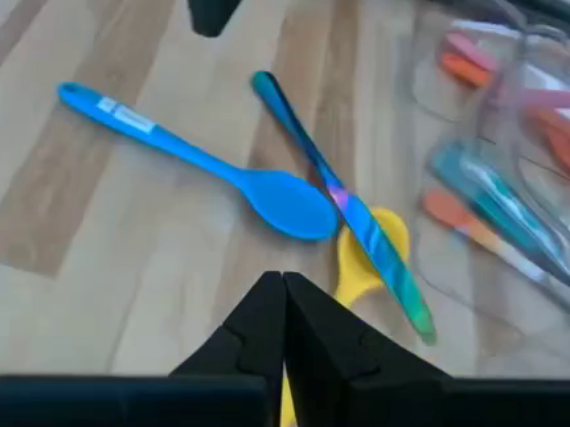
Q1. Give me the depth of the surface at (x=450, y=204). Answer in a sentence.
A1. Relative to the camera, the surface at (x=450, y=204) sits at a depth of 34.1 centimetres.

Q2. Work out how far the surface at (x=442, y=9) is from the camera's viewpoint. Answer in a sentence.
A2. The image puts the surface at (x=442, y=9) at a depth of 47.9 centimetres.

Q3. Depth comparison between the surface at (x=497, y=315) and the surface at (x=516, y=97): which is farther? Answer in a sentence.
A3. Depth comparison of the surface at (x=497, y=315) and the surface at (x=516, y=97): the farther is the surface at (x=516, y=97).

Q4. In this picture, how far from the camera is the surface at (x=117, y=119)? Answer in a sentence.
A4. The surface at (x=117, y=119) sits 26.7 centimetres from the camera.

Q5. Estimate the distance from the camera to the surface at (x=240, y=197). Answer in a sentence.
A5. In this image, the depth of the surface at (x=240, y=197) is roughly 28.6 centimetres.

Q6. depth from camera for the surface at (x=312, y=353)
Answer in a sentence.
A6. The camera sees the surface at (x=312, y=353) at a depth of 7.6 centimetres.

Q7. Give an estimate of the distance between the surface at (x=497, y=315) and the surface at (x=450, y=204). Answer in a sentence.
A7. The distance separating the surface at (x=497, y=315) and the surface at (x=450, y=204) is roughly 8.5 centimetres.

